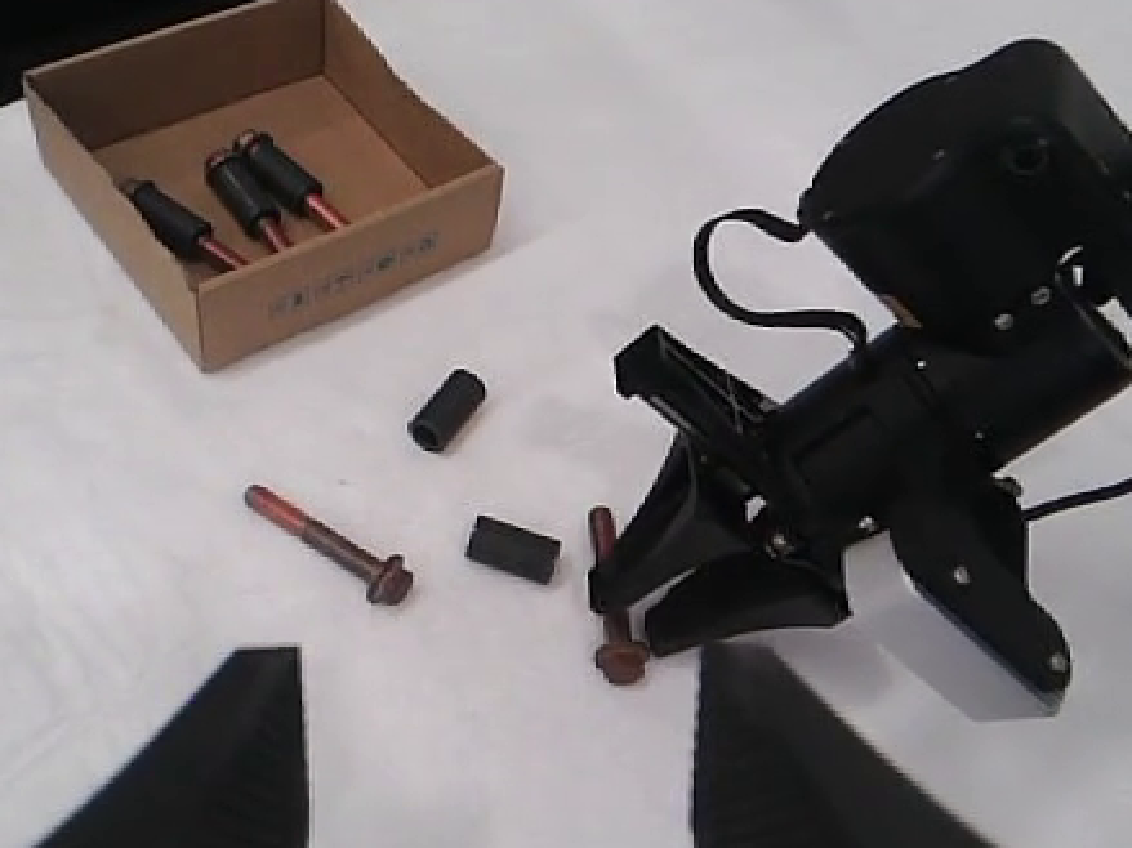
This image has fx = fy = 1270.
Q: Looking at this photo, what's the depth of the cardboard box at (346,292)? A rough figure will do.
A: Estimated at 22 in.
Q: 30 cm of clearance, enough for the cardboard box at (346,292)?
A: yes
